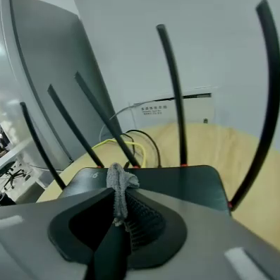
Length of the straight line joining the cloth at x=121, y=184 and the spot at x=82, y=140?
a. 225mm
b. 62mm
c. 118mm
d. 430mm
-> c
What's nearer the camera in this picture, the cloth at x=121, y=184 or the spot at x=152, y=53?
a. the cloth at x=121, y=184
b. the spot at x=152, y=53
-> a
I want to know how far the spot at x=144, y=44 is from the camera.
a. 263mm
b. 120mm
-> a
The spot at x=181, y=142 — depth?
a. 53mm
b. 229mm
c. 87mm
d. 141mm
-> d
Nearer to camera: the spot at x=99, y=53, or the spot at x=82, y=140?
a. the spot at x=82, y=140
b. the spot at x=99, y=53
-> a
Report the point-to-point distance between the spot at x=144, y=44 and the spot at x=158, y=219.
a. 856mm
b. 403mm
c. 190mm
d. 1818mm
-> b
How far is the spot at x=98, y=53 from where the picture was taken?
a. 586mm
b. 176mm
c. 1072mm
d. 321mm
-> d
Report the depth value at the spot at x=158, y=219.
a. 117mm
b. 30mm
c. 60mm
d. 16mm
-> c
